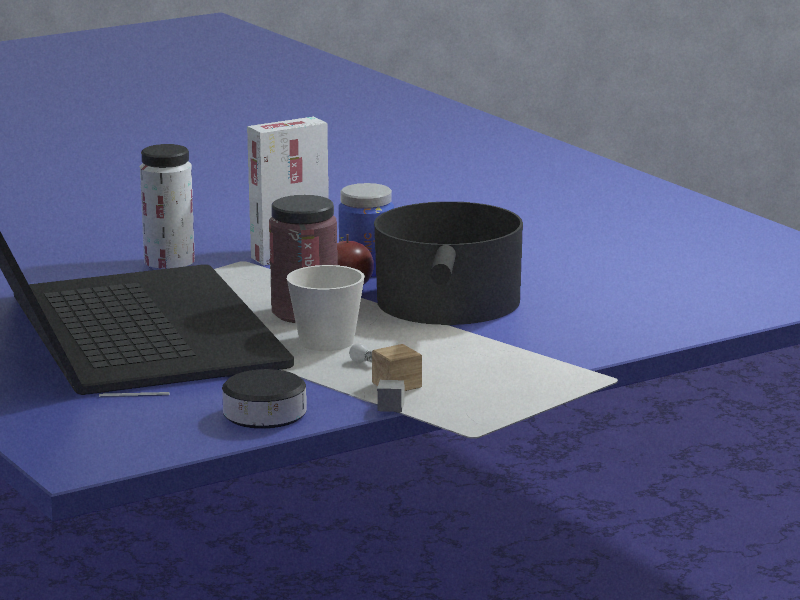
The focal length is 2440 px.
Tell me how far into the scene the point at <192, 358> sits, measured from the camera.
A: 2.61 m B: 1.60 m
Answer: A
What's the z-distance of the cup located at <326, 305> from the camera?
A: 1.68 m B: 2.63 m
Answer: B
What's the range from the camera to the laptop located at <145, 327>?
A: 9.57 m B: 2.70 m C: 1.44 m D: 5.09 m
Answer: B
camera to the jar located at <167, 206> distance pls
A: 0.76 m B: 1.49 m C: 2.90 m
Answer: C
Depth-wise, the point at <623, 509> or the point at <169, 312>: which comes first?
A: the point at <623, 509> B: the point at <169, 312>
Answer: B
